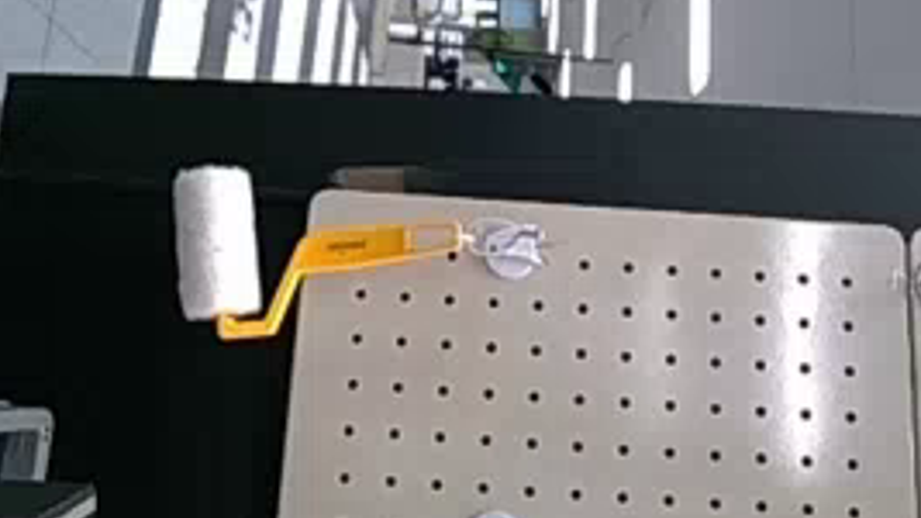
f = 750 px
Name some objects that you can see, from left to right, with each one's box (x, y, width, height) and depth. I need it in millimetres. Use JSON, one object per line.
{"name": "white paint roller", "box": [172, 166, 90, 155], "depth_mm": 442}
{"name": "white hook", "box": [466, 218, 79, 62], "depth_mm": 492}

